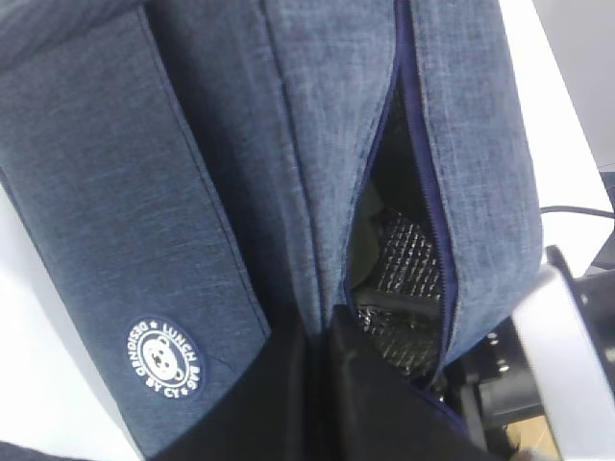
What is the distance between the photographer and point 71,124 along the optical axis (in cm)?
12.5

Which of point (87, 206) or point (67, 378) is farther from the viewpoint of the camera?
point (67, 378)

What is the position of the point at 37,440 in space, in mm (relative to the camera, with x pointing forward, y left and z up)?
(187, 106, -89)

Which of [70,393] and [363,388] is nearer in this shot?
[363,388]

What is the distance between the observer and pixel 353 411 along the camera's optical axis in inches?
2.86

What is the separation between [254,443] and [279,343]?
31mm

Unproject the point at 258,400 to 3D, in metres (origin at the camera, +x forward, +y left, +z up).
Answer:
(0.076, 0.008, -0.030)

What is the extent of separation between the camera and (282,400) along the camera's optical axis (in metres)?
0.076

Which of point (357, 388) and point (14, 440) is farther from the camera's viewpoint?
point (14, 440)

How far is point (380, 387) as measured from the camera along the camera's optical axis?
0.263ft

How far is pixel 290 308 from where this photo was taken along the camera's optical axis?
0.114 meters

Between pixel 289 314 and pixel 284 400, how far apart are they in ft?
0.112

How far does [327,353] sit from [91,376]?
147mm

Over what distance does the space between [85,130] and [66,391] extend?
12.6cm

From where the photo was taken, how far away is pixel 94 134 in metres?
0.123

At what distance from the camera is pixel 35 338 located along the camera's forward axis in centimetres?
19.2

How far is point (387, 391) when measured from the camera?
0.079m
